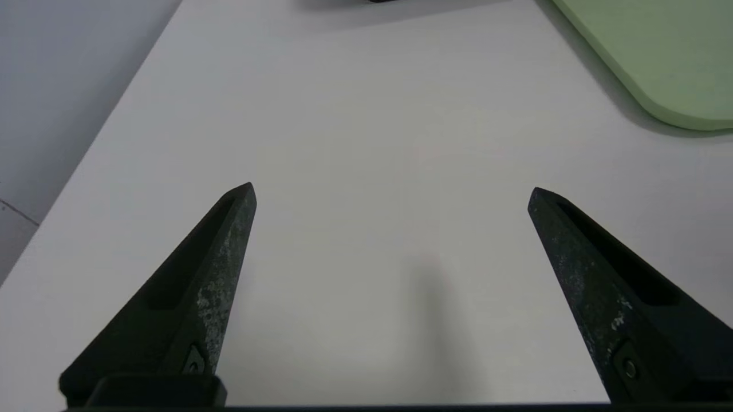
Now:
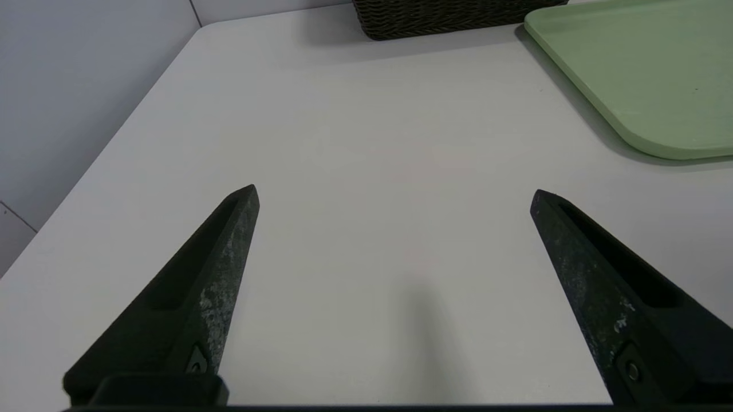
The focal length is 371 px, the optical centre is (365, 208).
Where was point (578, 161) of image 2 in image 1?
[593, 136]
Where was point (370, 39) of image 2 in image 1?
[368, 1]
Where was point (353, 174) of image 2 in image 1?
[353, 157]
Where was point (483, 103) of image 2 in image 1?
[490, 72]
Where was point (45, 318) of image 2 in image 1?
[51, 317]
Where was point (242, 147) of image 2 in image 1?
[238, 130]
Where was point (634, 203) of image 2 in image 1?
[653, 182]
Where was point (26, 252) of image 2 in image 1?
[28, 249]
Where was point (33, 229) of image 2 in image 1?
[34, 222]
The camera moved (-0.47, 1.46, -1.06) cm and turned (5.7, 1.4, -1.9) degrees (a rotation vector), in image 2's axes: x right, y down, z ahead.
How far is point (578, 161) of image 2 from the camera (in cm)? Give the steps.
In image 1: (593, 136)
Lens distortion: small
Without the rotation = (593, 136) rotated by (-5.7, -1.4, 1.9) degrees = (579, 182)
Shift in y = 182 - 161 = 21 px
Pixels from centre = 182 - 208 = -26 px
Depth = (focal length * move down - pixels from centre * move ahead) / shift = (371 * 1.46 - (-26) * (-1.06)) / 21 = (541.66 - 27.56) / 21 = 514.1 / 21 = 24.5 cm
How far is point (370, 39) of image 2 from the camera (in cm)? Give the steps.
In image 1: (368, 1)
Lens distortion: small
Without the rotation = (368, 1) rotated by (-5.7, -1.4, 1.9) degrees = (365, 47)
Shift in y = 47 - 39 = 8 px, too small to triangulate
Depth by eye: about 44.5 cm
